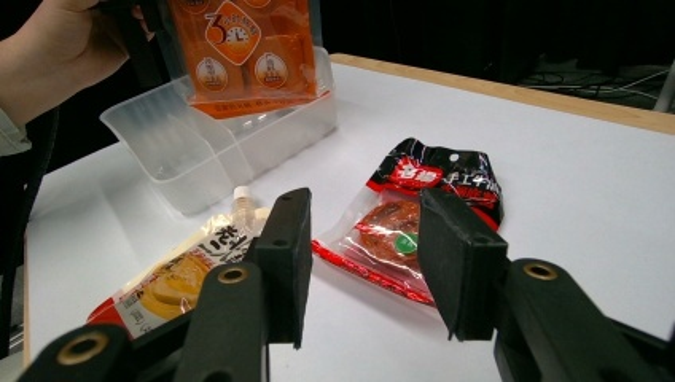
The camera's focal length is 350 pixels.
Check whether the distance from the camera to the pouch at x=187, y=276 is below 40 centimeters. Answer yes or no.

Yes

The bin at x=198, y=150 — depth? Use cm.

45.1 centimeters

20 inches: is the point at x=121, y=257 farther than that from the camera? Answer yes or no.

No

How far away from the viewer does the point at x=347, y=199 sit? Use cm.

32.3 centimeters

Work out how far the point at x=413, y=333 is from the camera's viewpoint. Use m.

0.211 meters

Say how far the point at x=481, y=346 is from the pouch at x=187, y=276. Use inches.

8.2 inches

